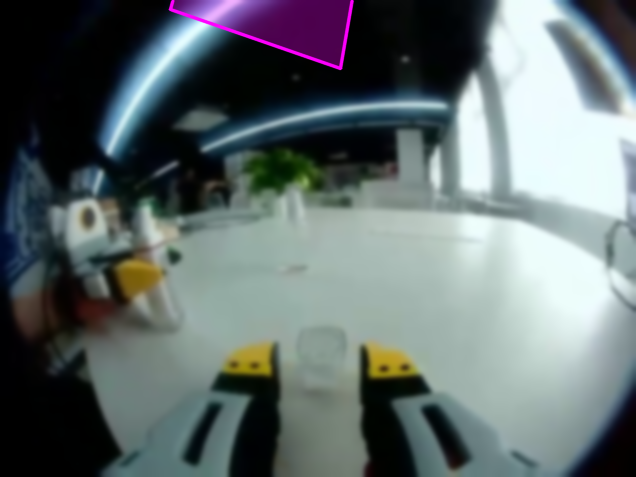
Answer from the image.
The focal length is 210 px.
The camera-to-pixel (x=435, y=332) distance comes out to one hundred forty-eight millimetres.
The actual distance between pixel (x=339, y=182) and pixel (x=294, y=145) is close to one thousand four hundred seventy-two millimetres.
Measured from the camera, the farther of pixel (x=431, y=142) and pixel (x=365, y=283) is pixel (x=431, y=142).
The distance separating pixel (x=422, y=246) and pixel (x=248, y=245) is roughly three hundred sixty-three millimetres.
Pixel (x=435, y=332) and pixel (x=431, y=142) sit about five thousand five hundred thirty millimetres from each other.
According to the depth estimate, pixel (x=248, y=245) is four hundred forty millimetres from the camera.
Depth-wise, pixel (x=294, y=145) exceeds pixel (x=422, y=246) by four thousand three hundred seventy-nine millimetres.
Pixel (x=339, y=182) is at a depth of five thousand one hundred seventy-two millimetres.
